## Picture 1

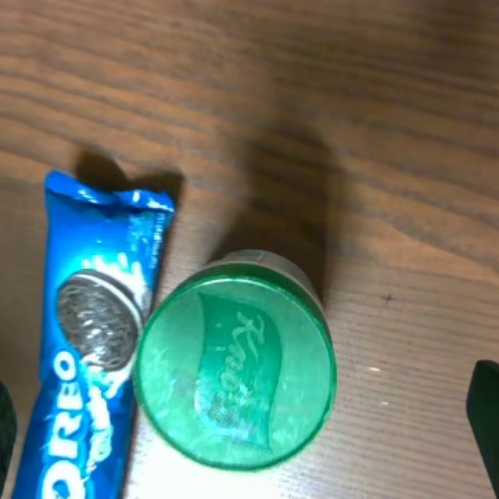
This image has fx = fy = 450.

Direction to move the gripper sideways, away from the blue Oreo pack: right.
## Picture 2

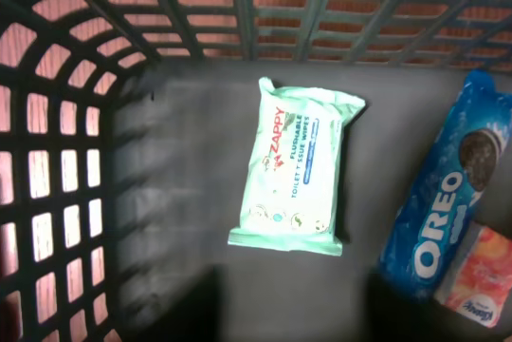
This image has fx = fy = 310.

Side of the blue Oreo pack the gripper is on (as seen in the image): left
